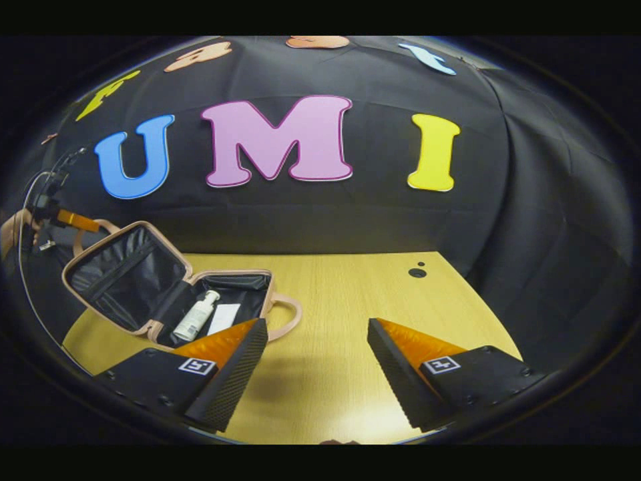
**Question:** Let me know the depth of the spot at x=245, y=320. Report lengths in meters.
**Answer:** I'd say 0.377 meters.

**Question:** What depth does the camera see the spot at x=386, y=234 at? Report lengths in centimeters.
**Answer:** 61.9 centimeters or so.

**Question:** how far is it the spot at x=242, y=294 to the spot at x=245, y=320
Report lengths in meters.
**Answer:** Roughly 0.094 meters in a straight line.

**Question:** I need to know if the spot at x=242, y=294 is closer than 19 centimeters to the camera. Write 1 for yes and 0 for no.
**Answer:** 0

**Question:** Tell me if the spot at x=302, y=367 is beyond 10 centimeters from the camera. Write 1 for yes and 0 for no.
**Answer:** 1

